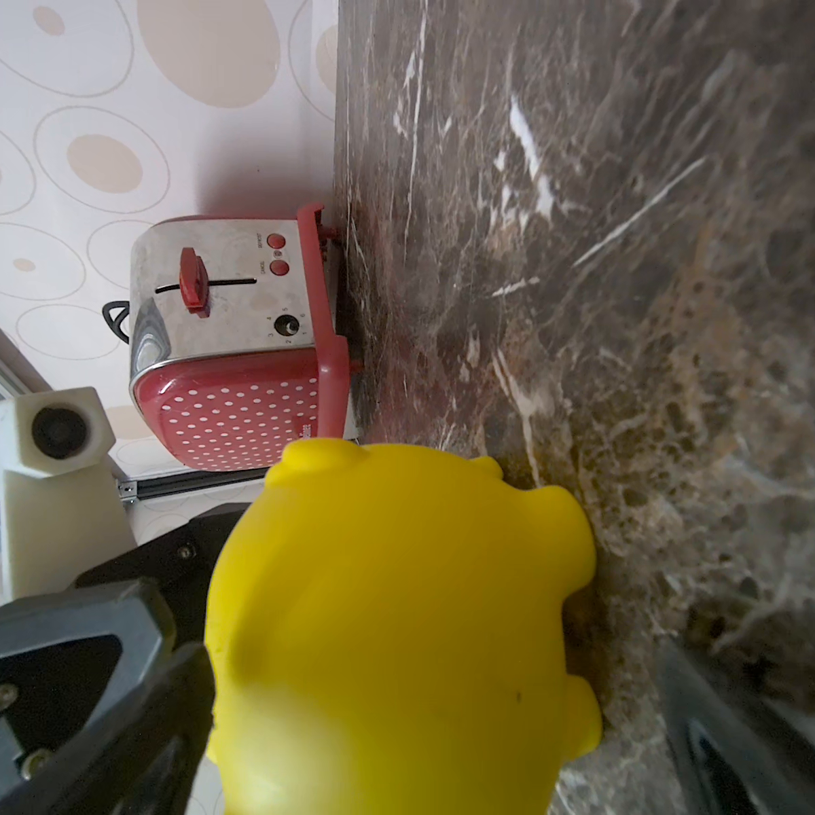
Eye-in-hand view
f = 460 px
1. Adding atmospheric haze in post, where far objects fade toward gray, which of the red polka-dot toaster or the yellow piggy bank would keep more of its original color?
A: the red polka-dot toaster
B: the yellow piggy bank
B: the yellow piggy bank
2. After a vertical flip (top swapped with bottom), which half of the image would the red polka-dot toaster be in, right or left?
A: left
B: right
A: left
